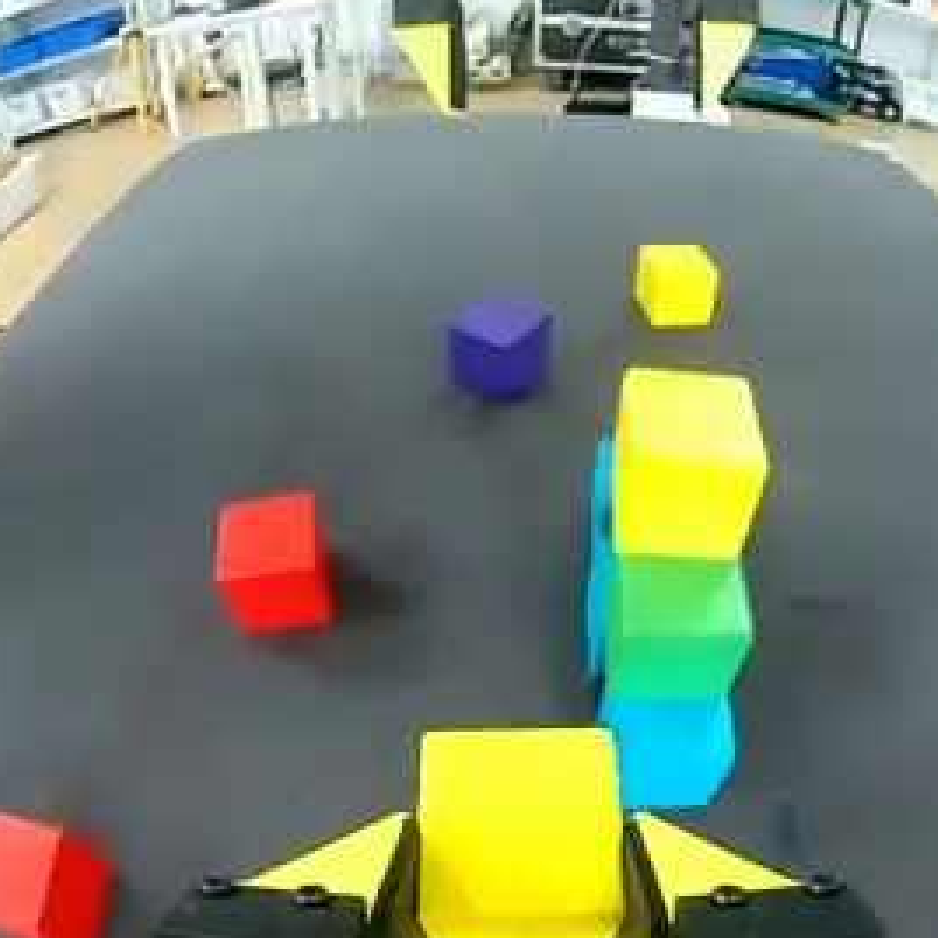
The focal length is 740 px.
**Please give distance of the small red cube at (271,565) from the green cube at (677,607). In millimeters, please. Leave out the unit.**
117

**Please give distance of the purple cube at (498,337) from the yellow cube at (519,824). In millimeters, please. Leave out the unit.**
219

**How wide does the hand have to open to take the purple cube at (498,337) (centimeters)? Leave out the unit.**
4.0

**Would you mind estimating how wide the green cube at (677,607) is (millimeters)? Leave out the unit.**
31

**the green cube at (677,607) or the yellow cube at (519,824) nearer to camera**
yellow cube

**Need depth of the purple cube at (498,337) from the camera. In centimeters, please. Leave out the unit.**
28.2

